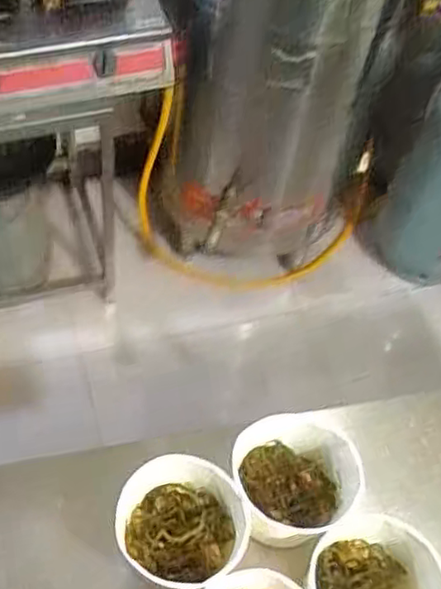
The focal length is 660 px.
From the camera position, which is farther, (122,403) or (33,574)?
(122,403)

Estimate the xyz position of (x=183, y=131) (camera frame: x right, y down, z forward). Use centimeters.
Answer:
(-9.5, -37.2, 164.4)

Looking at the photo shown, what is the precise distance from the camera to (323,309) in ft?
6.208

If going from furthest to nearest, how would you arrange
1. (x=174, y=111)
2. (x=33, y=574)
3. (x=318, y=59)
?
(x=174, y=111) → (x=318, y=59) → (x=33, y=574)

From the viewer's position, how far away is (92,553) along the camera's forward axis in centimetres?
60.6

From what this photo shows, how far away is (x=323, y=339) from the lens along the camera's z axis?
191.1cm

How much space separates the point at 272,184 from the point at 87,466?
1.115 m

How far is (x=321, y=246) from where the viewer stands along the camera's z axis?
1889 mm

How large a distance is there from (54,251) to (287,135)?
2.145ft

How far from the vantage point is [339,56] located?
1.363 meters

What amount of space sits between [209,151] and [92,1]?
1.481 feet

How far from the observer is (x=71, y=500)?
0.630 metres

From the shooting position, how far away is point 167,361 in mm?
1767

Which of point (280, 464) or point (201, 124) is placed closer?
point (280, 464)

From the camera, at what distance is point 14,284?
69.83 inches

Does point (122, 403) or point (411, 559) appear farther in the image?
point (122, 403)

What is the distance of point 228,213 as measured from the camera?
160.1 centimetres

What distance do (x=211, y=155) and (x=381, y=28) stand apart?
495 mm

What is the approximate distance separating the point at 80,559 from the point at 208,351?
1.205 metres

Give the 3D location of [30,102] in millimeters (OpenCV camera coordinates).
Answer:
(-357, -346, 1263)

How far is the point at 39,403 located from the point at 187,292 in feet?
1.666

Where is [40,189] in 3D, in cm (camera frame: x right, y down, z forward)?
(-53.1, -29.7, 195.5)

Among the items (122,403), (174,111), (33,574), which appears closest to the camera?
(33,574)
